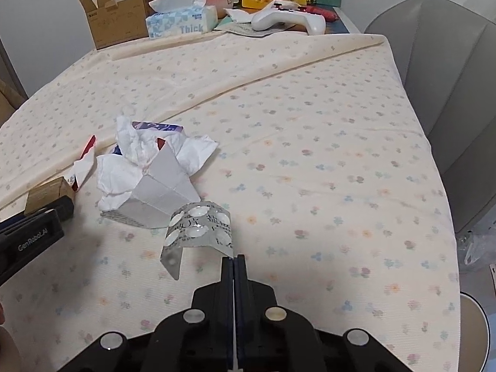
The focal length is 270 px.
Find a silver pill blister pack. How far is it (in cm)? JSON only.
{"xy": [198, 229], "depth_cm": 13.4}
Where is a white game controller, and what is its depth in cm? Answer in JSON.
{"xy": [288, 15], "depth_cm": 43.9}
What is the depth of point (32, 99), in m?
0.415
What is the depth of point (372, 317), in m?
0.143
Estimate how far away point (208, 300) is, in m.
0.091
